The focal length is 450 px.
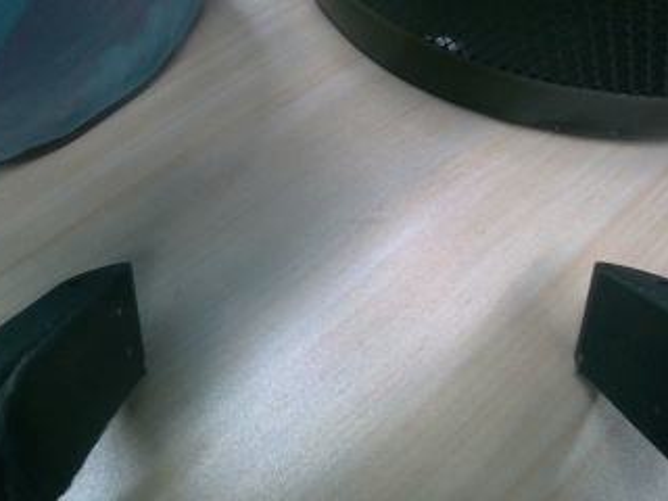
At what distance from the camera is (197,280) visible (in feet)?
0.352

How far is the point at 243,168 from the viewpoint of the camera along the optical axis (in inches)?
4.81

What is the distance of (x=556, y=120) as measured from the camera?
131mm

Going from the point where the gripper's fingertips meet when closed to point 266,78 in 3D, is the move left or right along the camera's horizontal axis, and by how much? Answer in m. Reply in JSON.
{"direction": "left", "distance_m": 0.025}

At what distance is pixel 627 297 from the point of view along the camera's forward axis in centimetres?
7.7

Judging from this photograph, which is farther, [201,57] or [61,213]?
[201,57]

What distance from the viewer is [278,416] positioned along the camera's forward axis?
0.308ft

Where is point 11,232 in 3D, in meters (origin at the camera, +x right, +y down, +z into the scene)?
(-0.083, -0.005, 0.112)

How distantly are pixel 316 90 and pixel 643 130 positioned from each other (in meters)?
0.093

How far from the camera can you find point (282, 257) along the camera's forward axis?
111 millimetres

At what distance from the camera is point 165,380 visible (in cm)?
9.7

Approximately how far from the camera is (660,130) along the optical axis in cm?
13.0

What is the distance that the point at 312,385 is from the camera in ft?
0.318

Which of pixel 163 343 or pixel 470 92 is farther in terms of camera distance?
pixel 470 92

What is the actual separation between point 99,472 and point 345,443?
0.050 m

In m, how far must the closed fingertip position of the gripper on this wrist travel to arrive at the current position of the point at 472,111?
0.065

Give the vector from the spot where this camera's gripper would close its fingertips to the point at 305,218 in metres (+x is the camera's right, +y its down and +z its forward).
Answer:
(-0.012, -0.016, 0.002)

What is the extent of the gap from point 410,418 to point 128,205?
0.086 meters

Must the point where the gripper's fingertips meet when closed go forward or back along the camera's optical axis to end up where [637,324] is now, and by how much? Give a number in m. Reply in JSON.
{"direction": "back", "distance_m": 0.038}

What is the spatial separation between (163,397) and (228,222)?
0.044 m

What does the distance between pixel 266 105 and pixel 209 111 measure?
1.7cm

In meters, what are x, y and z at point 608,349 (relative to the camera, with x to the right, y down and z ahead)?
(0.048, 0.017, 0.081)

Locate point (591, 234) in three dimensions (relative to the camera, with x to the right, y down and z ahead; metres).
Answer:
(0.066, -0.004, 0.119)
